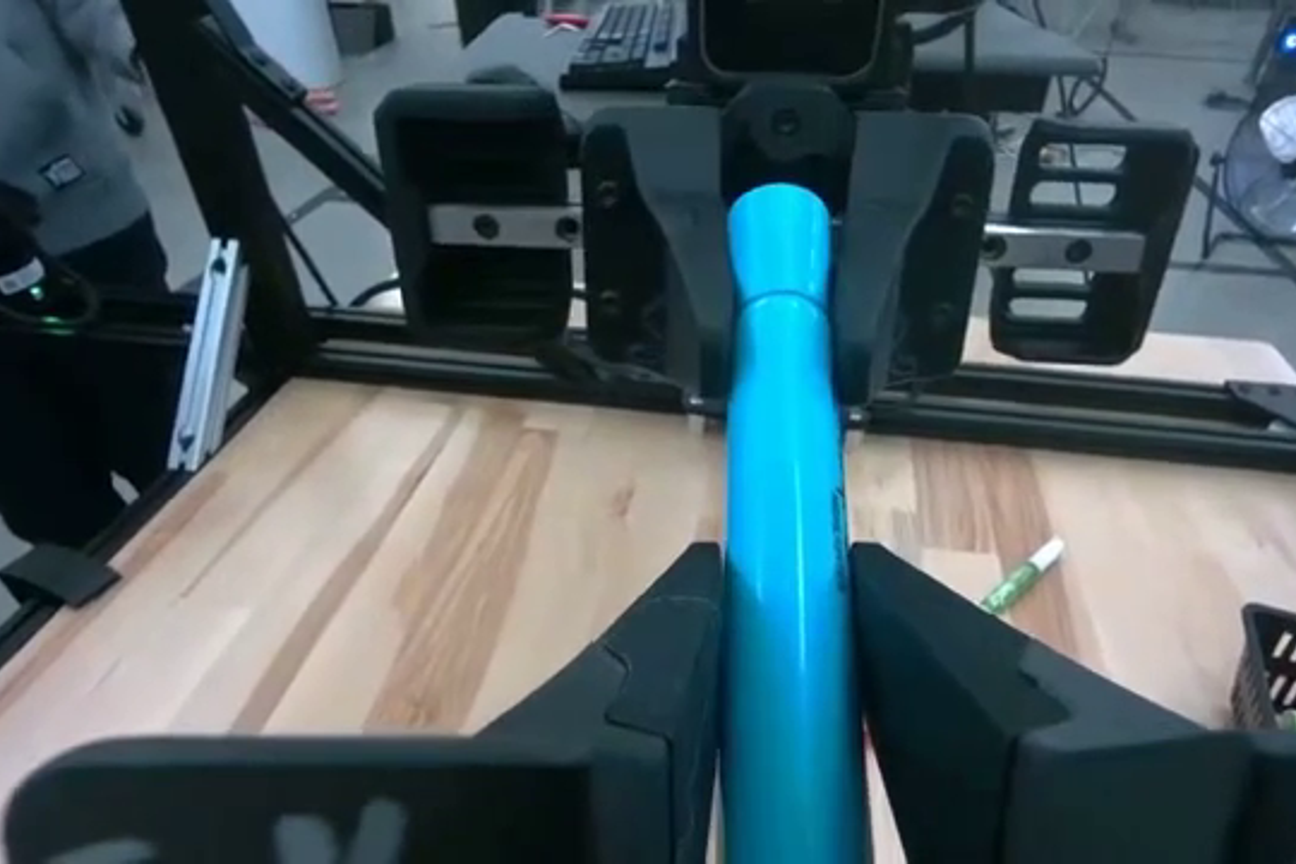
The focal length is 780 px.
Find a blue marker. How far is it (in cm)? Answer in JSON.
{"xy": [795, 800], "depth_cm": 8.3}
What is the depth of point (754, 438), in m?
0.109
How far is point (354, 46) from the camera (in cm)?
394.3
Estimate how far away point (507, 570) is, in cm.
43.0
